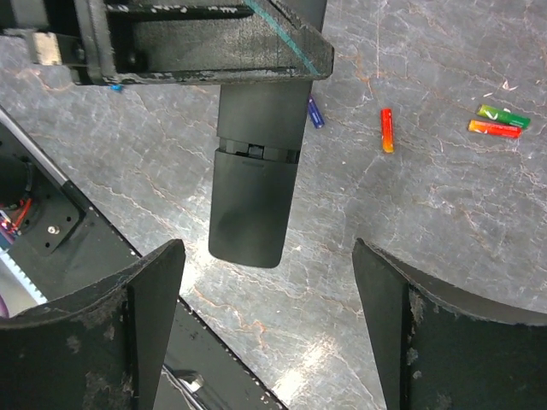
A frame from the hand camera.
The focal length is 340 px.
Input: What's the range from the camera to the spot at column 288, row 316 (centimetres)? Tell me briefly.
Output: Maybe 33.3 centimeters.
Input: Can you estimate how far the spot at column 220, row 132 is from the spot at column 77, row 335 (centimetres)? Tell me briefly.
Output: Straight line: 10.2 centimeters.
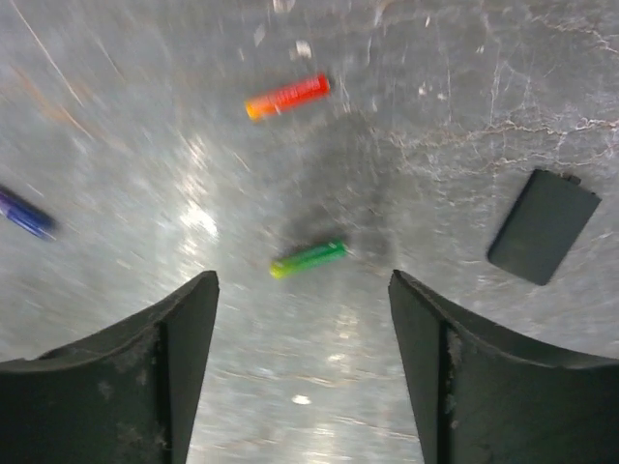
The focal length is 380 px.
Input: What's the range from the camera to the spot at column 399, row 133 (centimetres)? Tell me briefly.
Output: Maybe 19.9 centimeters.
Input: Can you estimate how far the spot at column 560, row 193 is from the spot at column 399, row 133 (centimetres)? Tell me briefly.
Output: Straight line: 9.1 centimeters.
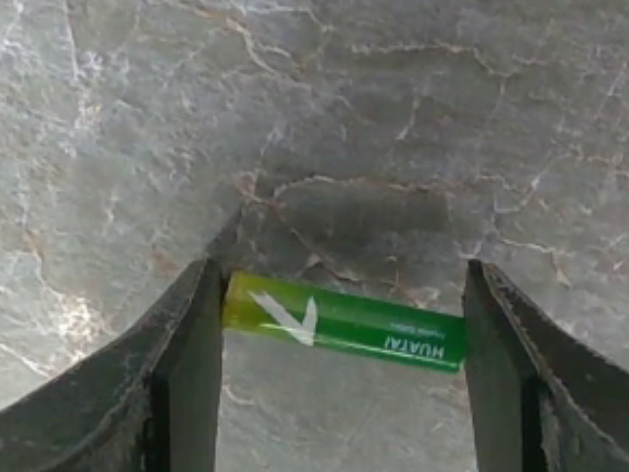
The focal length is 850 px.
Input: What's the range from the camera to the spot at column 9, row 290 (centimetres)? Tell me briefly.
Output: Maybe 15.1 centimeters.
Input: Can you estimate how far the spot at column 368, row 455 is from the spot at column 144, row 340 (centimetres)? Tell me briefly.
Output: Straight line: 7.9 centimeters.
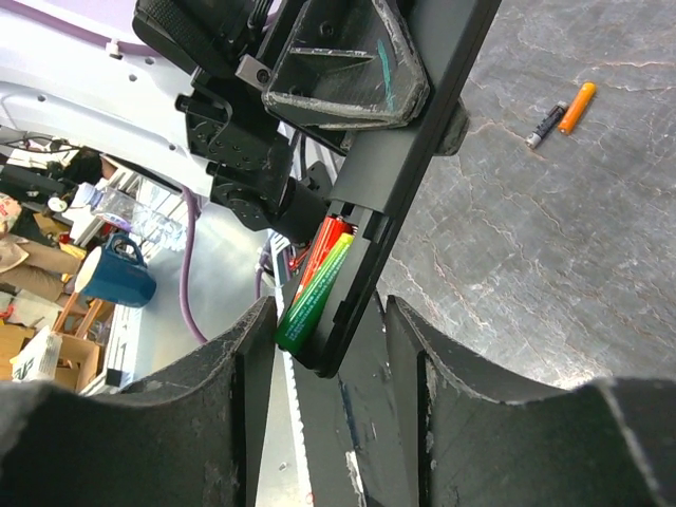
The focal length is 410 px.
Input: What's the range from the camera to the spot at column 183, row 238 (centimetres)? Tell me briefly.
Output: Maybe 75.8 centimeters.
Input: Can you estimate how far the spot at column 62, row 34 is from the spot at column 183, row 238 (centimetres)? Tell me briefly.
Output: Straight line: 50.1 centimeters.
